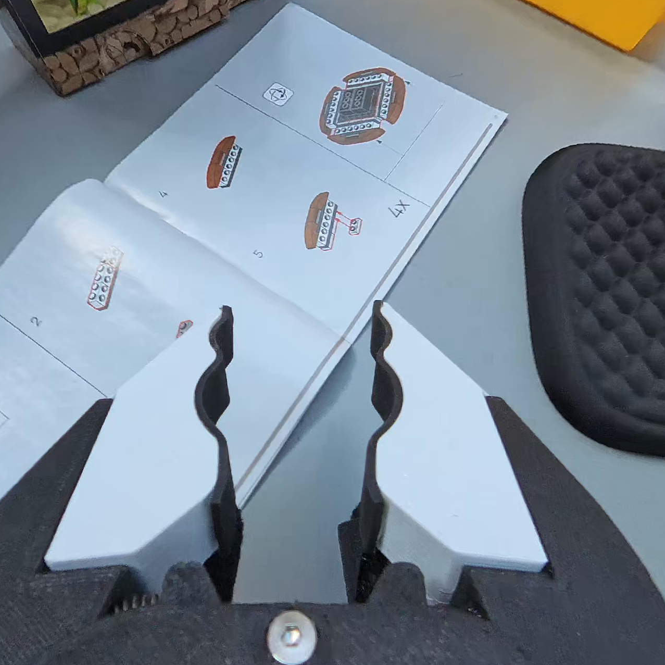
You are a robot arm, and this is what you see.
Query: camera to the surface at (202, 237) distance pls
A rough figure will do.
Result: Around 9 in.
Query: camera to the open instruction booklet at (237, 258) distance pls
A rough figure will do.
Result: Around 9 in.
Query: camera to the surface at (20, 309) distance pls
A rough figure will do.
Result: Around 8 in.
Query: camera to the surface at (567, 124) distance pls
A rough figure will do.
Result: Around 12 in.
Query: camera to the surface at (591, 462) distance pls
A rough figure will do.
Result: Around 9 in.
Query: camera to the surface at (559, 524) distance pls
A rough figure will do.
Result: Around 3 in.
